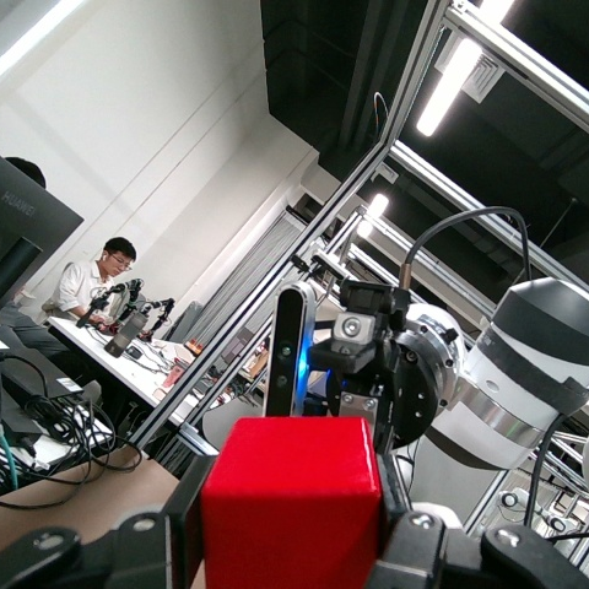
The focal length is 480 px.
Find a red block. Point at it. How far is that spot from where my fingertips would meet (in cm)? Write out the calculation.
Where the fingertips would meet: pixel (294, 479), depth ≈ 16.4 cm
Red block: pixel (291, 490), depth ≈ 12.6 cm
Ahead = object depth - fingertip depth = 12.6 - 16.4 = -3.8 cm
Right of the fingertips ≈ 0.2 cm
Down from the fingertips ≈ -1.2 cm
Straight-line distance = √(ahead² + right² + down²) = √((-3.8)² + 0.2² + (-1.2)²) = 4.0 cm
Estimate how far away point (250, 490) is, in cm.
12.6
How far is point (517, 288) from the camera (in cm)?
40.7
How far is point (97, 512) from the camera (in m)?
0.902
